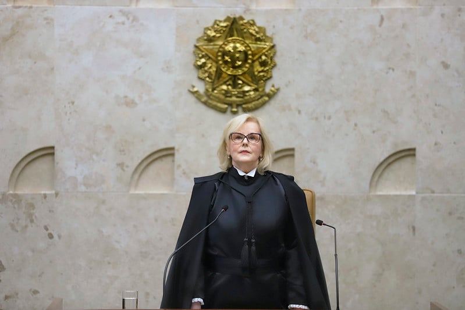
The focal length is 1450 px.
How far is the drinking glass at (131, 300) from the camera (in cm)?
549.6
